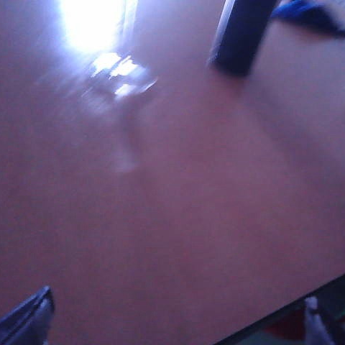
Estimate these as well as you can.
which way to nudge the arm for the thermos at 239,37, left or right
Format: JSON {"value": "right"}
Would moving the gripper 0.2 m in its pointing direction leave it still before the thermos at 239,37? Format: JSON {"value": true}
